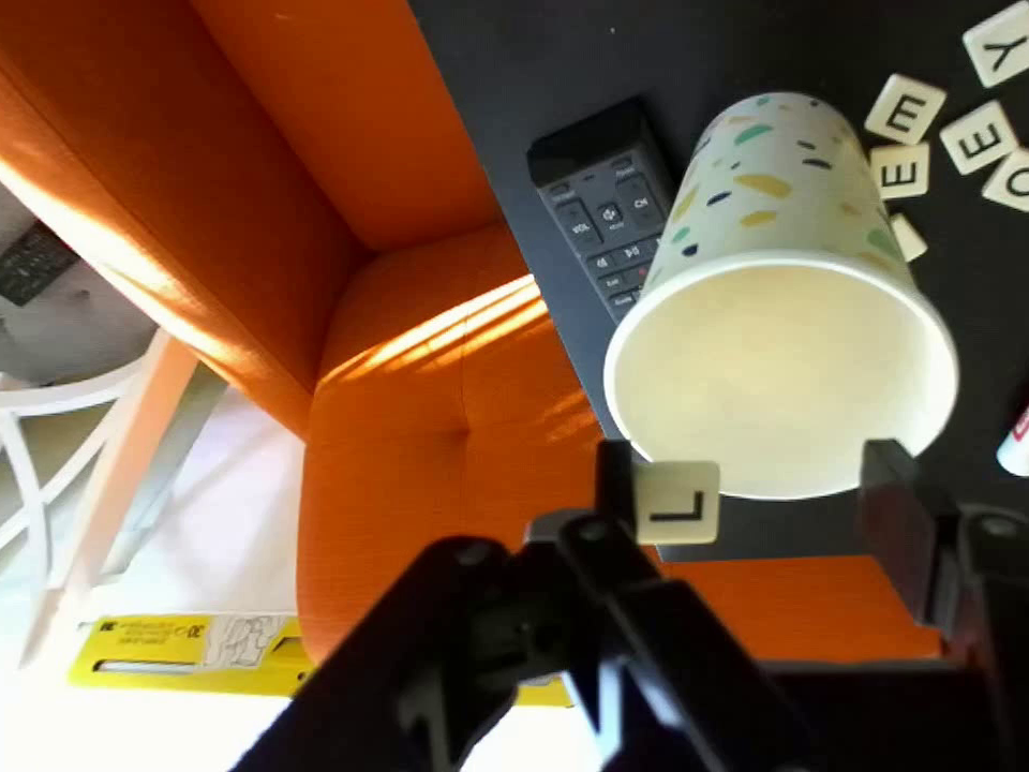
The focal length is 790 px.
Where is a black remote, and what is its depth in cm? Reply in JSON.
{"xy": [597, 169], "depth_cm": 26.8}
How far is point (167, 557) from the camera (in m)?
0.983
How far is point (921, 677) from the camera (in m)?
0.094
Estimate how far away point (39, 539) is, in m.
1.060
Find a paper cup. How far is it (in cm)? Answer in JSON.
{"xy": [783, 357], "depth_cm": 22.5}
